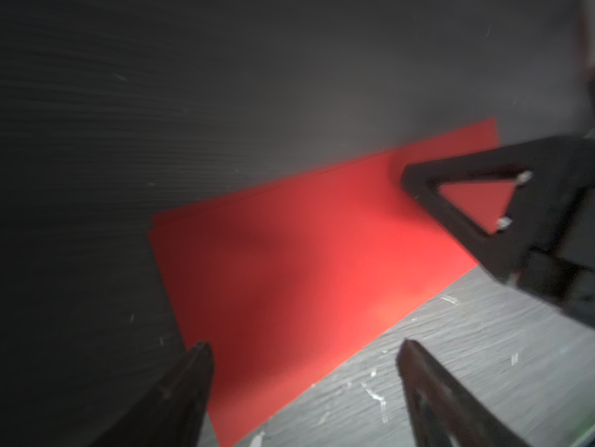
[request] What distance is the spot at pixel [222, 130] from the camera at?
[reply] 13.4 cm.
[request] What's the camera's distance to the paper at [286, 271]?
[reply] 14.3 cm.
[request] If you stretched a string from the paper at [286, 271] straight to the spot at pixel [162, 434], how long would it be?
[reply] 8.6 cm.
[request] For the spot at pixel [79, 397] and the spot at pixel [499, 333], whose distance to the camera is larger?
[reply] The spot at pixel [499, 333].
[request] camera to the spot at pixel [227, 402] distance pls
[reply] 12.7 cm.
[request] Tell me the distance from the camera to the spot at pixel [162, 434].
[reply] 6.7 cm.
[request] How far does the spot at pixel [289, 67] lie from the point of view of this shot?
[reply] 15.2 cm.
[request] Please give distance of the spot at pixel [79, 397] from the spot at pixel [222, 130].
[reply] 12.6 cm.
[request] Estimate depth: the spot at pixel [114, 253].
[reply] 11.2 cm.
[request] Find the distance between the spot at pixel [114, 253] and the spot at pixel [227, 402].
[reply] 8.6 cm.
